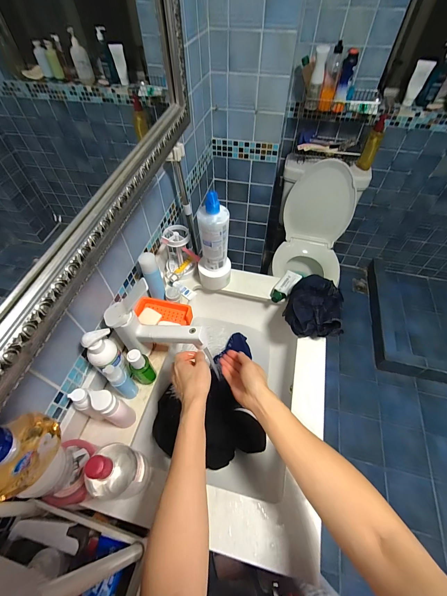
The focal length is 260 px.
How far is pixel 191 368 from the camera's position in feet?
1.533

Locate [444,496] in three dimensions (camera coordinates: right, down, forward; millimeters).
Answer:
(950, 853, 1136)

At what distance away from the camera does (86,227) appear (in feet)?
0.818

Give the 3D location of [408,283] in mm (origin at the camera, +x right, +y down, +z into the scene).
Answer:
(1247, -95, 1781)

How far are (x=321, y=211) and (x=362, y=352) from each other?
83.9 cm

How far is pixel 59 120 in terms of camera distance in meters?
1.552

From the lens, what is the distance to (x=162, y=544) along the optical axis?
291 mm

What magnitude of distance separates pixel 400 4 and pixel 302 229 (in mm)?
871

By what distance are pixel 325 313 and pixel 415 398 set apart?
1175 mm

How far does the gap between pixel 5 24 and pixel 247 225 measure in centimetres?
159.4

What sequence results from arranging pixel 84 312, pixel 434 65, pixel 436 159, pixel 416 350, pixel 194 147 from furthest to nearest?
pixel 416 350 > pixel 436 159 > pixel 434 65 > pixel 194 147 > pixel 84 312

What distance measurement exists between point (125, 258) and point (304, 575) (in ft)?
2.107

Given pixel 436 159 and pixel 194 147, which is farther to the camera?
pixel 436 159

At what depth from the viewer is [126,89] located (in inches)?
54.81

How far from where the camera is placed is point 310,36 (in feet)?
3.455

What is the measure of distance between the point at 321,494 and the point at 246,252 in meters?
1.220

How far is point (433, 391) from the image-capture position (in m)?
1.384

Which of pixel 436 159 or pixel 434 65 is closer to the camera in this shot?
pixel 434 65

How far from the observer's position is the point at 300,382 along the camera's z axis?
0.580 m

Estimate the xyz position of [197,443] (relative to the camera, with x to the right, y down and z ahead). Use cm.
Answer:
(-3.8, 21.2, 38.5)

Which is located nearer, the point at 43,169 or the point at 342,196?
the point at 342,196

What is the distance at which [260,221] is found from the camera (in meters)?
1.290

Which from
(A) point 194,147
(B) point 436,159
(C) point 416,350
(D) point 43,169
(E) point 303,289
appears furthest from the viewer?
(D) point 43,169
